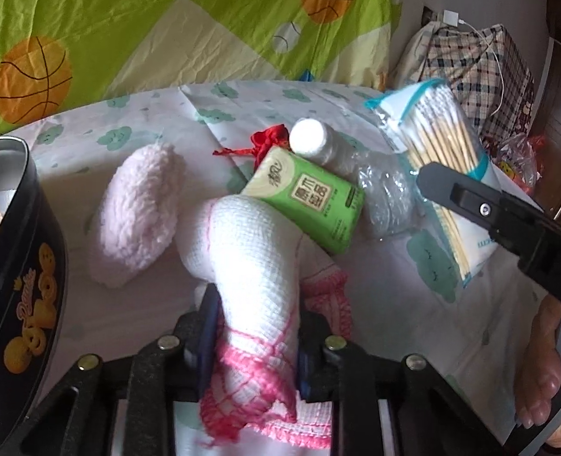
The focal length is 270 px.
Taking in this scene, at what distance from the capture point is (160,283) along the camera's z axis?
0.141 m

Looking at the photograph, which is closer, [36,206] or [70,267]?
[36,206]

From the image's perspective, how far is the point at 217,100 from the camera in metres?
0.366

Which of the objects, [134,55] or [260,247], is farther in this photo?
[134,55]

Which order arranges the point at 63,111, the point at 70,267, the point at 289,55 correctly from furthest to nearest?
the point at 289,55
the point at 63,111
the point at 70,267

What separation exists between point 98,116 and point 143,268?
324 mm

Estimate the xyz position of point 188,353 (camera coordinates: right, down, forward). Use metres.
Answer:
(-0.027, 0.039, 0.072)

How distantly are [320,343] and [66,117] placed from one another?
0.450 m

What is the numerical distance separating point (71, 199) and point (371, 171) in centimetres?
24.5

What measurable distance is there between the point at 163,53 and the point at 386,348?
0.477 meters

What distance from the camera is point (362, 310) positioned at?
0.149 m

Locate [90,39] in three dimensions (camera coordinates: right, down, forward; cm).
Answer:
(-26.5, -27.6, 24.3)

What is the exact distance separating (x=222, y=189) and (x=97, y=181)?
0.117m

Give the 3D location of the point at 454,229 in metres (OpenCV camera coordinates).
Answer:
(0.092, 0.001, 0.120)

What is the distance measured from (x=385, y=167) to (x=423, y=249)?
0.235ft

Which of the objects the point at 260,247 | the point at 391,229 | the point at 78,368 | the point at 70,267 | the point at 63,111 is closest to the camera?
the point at 78,368

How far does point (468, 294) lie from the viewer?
0.166 meters

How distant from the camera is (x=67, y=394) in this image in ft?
0.151

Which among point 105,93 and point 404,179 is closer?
point 404,179

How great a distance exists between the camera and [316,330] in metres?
0.088

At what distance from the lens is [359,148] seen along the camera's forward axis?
12.10 inches

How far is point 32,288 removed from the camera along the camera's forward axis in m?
0.087

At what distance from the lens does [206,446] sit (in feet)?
0.275
